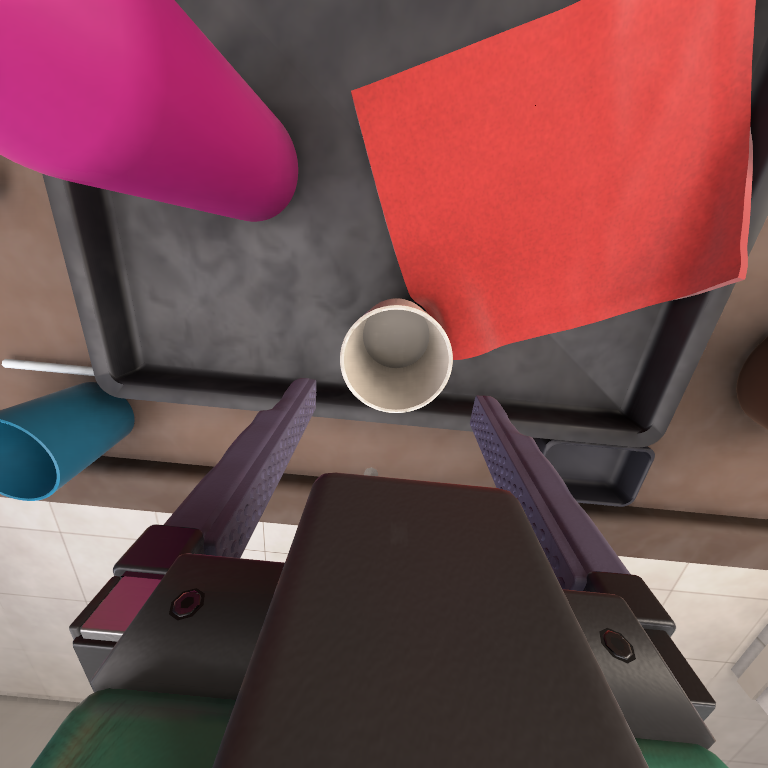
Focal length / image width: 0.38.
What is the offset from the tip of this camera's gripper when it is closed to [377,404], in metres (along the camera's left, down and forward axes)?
(0.009, 0.003, 0.029)

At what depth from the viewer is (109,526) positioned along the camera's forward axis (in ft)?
4.611

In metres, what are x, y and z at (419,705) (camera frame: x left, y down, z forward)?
(-0.003, 0.025, 0.025)

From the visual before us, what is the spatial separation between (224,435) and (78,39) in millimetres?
272

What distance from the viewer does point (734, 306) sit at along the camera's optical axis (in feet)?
0.799

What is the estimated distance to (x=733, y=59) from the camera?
18.2 cm

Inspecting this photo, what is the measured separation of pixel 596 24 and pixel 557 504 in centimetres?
25.4

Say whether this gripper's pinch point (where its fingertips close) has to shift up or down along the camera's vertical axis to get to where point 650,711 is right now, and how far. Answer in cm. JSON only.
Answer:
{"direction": "down", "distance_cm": 3.5}

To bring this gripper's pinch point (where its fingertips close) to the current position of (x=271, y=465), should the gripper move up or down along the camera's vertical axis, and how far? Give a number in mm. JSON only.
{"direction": "down", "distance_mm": 18}

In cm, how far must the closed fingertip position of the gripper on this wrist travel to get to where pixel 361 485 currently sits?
12.2

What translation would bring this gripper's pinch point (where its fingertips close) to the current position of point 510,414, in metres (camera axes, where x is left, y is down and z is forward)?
(-0.093, 0.015, 0.084)

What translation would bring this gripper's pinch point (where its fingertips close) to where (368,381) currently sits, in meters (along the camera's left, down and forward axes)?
(0.016, -0.011, 0.048)

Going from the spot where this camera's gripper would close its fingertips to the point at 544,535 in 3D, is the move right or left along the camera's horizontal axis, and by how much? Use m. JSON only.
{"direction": "right", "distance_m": 0.038}

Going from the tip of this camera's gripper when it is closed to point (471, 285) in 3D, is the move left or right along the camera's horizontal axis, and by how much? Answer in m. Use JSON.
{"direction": "right", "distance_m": 0.056}

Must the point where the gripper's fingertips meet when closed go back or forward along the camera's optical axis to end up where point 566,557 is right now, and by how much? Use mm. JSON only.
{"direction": "back", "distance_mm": 90}

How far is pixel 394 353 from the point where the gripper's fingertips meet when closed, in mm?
86

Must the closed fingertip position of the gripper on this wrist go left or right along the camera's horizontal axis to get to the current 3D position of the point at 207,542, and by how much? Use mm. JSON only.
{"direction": "left", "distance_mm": 45}

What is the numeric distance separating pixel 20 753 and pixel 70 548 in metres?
1.364

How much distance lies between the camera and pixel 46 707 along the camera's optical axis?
190.6cm

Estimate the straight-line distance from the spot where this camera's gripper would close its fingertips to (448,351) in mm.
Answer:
43
